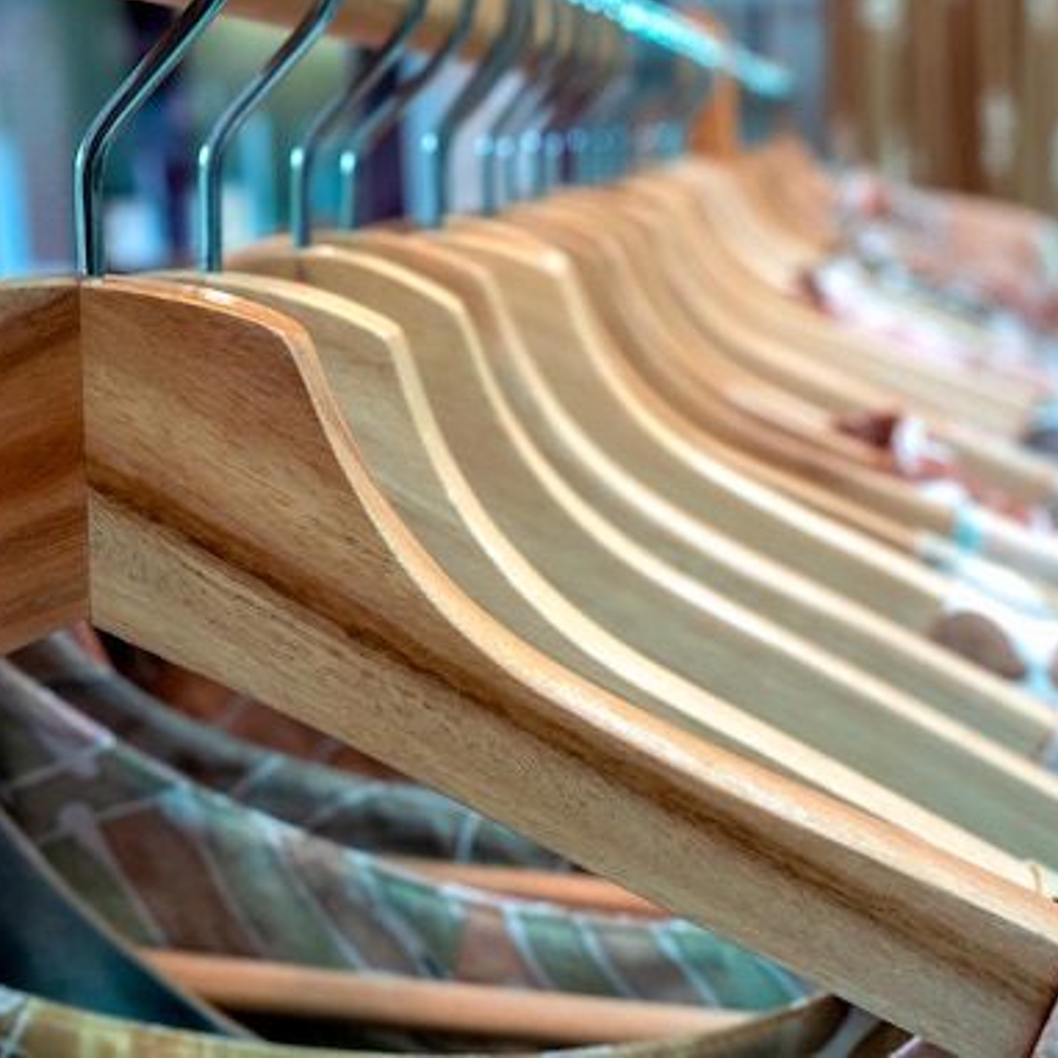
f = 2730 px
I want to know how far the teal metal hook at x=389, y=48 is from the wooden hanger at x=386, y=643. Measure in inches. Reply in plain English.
Close to 7.5 inches.
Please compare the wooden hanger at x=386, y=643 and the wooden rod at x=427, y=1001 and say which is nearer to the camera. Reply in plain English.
The wooden hanger is nearer the lens.
